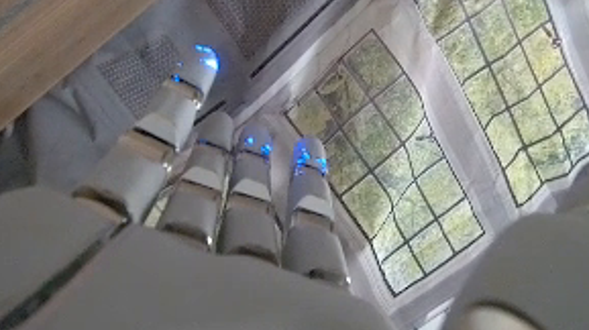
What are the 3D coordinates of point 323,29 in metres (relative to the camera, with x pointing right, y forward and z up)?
(0.040, 0.617, 0.173)

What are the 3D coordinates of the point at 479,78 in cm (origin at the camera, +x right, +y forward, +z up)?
(25.8, 62.4, 11.2)

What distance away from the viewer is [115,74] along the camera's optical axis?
2.070 ft

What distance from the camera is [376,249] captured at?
626 mm

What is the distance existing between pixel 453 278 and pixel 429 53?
0.320m

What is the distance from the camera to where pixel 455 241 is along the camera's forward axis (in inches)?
26.82

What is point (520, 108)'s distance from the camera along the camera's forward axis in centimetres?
64.7

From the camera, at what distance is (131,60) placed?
633mm

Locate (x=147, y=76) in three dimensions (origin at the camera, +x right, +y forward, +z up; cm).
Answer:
(-20.6, 63.6, 11.6)

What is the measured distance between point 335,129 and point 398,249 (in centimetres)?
19.3

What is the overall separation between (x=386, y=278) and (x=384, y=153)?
0.613ft

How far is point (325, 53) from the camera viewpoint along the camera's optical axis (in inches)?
24.49

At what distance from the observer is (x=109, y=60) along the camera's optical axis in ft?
2.059

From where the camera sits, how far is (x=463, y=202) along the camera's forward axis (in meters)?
0.667

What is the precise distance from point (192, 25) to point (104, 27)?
123 millimetres

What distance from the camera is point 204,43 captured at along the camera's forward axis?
25.10 inches

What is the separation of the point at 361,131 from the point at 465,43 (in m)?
0.181

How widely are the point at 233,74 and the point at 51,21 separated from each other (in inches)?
9.75
